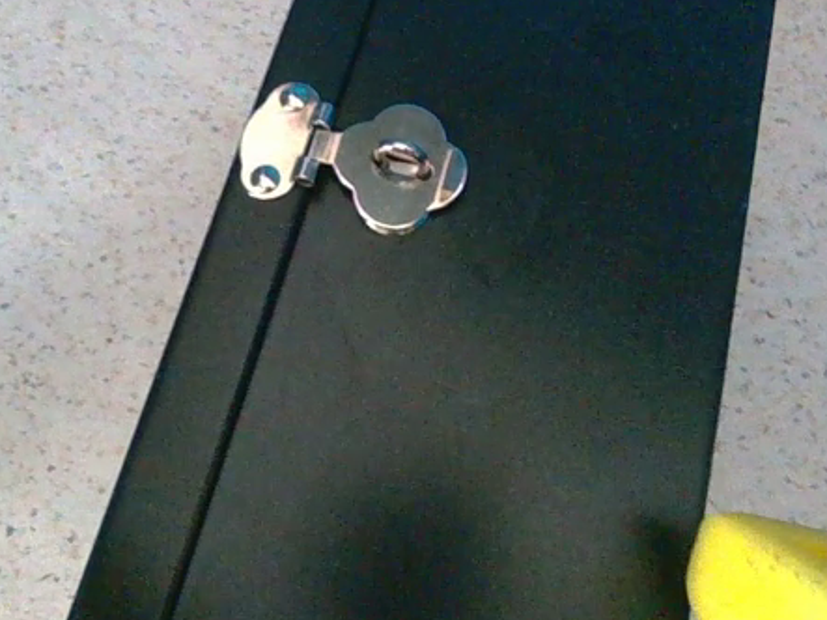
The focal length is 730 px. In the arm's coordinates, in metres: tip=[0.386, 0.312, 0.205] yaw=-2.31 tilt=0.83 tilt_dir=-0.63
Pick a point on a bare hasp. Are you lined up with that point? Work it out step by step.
Bare hasp: pixel (366, 163)
Going straight down, the gripper lands at: (334, 554)
Gap right in the image ≈ 0.007 m
Gap up in the image ≈ 0.062 m
Image right, in the arm's axes = (cos(yaw), sin(yaw)) = (cos(-2.31), sin(-2.31)) = (-0.674, -0.739)
Image up, in the arm's axes = (-sin(yaw), cos(yaw)) = (0.739, -0.674)
Move = gap right × image right + gap up × image up = 0.007 × (-0.674, -0.739) + 0.062 × (0.739, -0.674) = (0.041, -0.047) m
Target = tip + move = (0.386, 0.312) + (0.041, -0.047) = (0.427, 0.265) m
Distance to move = √(0.041² + (-0.047)²) = 0.062 m
Lined up (within 0.02 m)? 0.062 ≥ 0.02, so no
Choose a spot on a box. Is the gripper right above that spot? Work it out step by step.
Box: pixel (534, 107)
Going straight down, the gripper lands at: (334, 554)
Gap right in the image ≈ 0.036 m
Gap up in the image ≈ 0.073 m
Image right, in the arm's axes = (cos(yaw), sin(yaw)) = (cos(-2.31), sin(-2.31)) = (-0.674, -0.739)
Image up, in the arm's axes = (-sin(yaw), cos(yaw)) = (0.739, -0.674)
Move = gap right × image right + gap up × image up = 0.036 × (-0.674, -0.739) + 0.073 × (0.739, -0.674) = (0.030, -0.076) m
Target = tip + move = (0.386, 0.312) + (0.030, -0.076) = (0.416, 0.236) m
Distance to move = √(0.030² + (-0.076)²) = 0.082 m
Lined up (within 0.02 m)? 0.082 ≥ 0.02, so no
